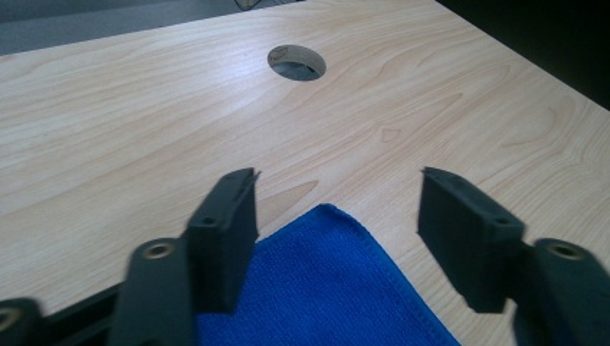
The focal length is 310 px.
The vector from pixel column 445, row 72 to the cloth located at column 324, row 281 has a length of 24.2 cm.
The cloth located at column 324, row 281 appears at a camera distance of 14.7 cm.
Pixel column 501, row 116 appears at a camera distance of 27.1 cm.
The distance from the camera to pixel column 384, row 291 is 14.7 cm.
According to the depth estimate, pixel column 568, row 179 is 23.8 cm from the camera.
